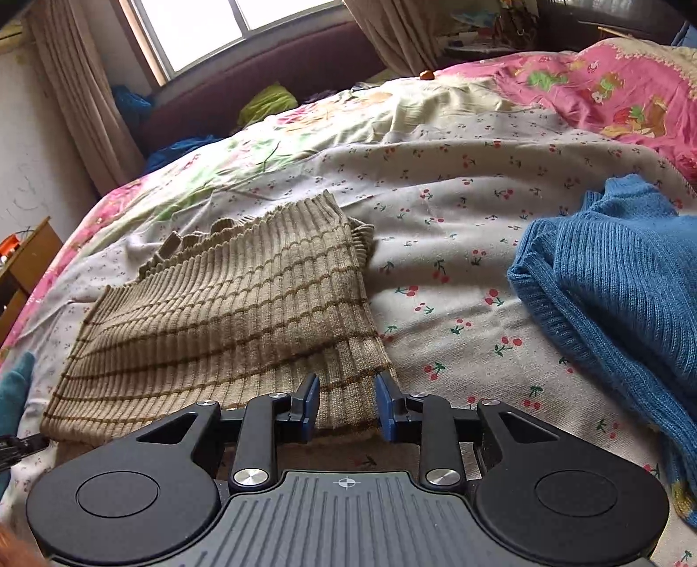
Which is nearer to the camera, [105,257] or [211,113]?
[105,257]

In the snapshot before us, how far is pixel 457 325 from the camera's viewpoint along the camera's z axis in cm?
19.7

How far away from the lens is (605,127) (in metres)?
0.338

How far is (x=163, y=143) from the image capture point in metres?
1.857

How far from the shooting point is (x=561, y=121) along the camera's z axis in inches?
14.89

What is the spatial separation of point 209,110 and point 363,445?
2.205 meters

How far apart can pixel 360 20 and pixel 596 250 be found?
6.413 ft

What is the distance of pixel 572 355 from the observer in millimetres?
158

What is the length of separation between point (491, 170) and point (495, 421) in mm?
309

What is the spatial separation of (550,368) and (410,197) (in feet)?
0.707

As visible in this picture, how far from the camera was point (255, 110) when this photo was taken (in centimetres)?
165.4

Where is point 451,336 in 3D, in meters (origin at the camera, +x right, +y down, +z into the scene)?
(0.064, 0.032, 0.194)

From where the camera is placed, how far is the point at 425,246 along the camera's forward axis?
25.6 centimetres

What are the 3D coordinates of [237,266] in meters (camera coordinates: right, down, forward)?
(-0.107, -0.017, 0.305)

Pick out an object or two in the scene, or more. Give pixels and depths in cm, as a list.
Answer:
- cherry sheet (457, 218): 28.5 cm
- crumpled bright blue knitted sweater (620, 297): 12.2 cm

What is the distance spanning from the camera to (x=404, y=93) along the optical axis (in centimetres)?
66.2

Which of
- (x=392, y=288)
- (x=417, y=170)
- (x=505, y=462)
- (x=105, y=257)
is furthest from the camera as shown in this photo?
(x=105, y=257)

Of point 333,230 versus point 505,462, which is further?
point 333,230
